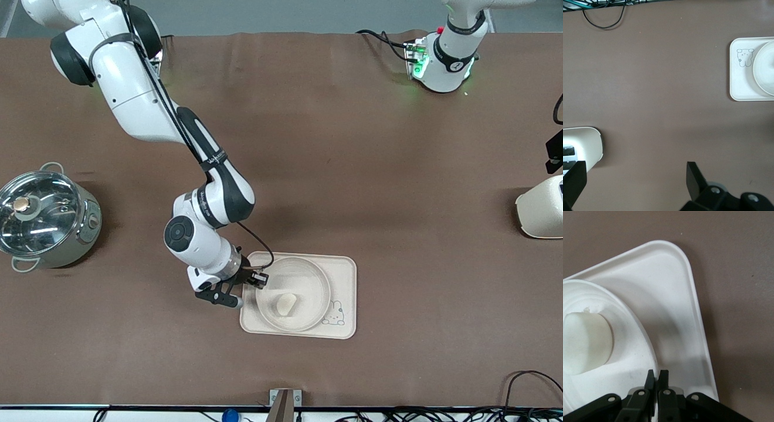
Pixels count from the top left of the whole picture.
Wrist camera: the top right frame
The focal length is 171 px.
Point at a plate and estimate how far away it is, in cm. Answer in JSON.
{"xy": [768, 74], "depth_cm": 59.8}
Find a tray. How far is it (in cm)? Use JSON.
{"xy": [740, 84], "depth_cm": 60.5}
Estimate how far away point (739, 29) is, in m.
0.60
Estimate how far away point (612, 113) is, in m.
0.64
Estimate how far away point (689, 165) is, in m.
0.14
